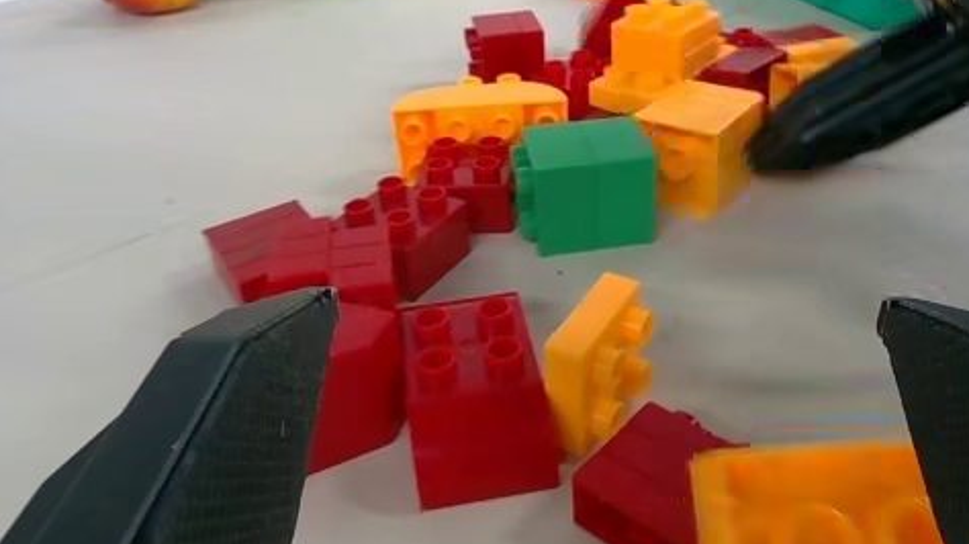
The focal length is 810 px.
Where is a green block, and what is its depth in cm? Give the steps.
Location: (587, 174)
Edge pixels: (518, 192), (654, 179)
Size in pixels = √((654 − 518)² + (192 − 179)²) = 137 px
Physical size ≈ 3.9 cm
Depth = focal length × physical size ÷ size in pixels = 810 × 3.9 ÷ 137 = 23.1 cm
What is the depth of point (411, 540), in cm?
15.9
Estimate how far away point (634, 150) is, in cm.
23.0
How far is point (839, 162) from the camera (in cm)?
26.1
